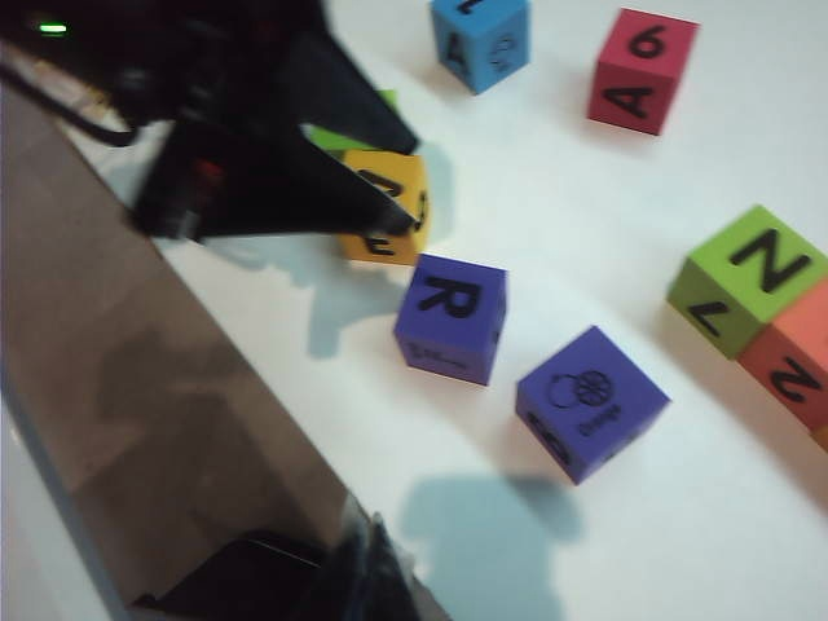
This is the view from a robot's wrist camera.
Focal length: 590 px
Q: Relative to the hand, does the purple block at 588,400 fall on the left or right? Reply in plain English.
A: The purple block at 588,400 lies to the gripper's right.
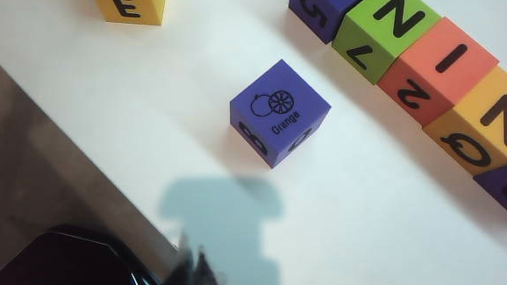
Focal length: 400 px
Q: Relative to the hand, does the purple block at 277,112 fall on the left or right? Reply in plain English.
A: The purple block at 277,112 lies to the gripper's right.
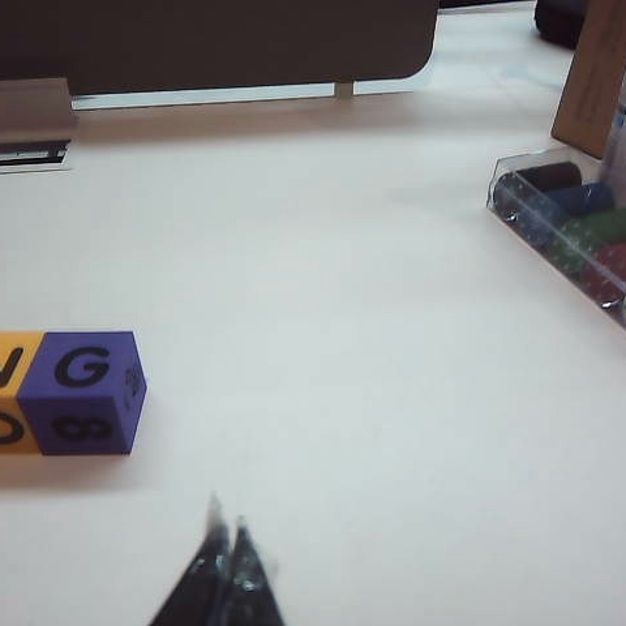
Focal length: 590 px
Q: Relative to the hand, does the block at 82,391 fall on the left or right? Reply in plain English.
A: The block at 82,391 lies to the gripper's left.
